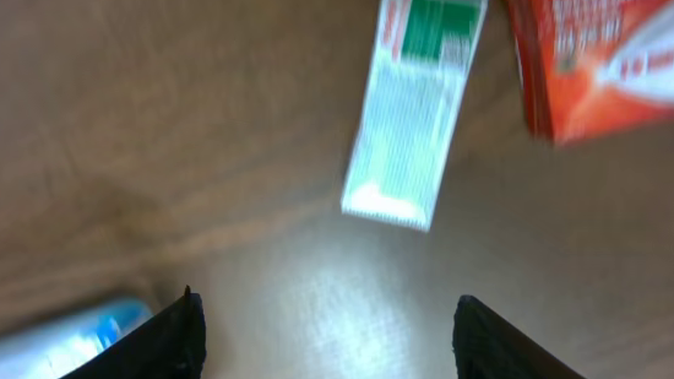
Give the depth of point (218,254) relative to the camera. In cm, please. Round it. Digits only.
27

Is point (543,259) in excess of 30 cm from the lens? Yes or no?
No

What's the distance to point (169,27) from the camera position, in cm? Round it. Digits only.
24

At what distance from the camera does point (408,65) appear, in cm? Round it. Digits only.
20

is the camera less than 50 cm away from point (124,120)
Yes or no?
Yes

